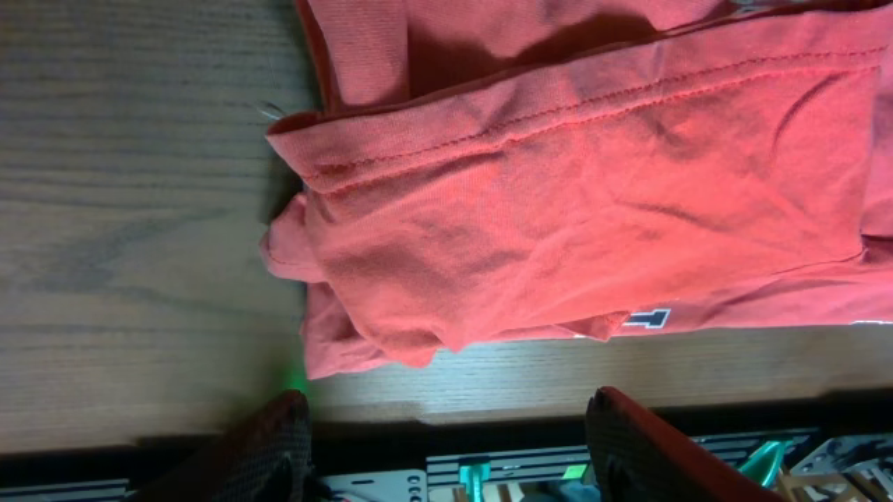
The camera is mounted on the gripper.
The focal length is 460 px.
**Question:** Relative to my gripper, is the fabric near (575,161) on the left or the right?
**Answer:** Right, as far as I can tell.

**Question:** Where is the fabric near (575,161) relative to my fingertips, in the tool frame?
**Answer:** It's 4.2 cm right, 3.3 cm up and 7.6 cm forward.

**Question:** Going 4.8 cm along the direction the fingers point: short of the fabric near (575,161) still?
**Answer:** yep

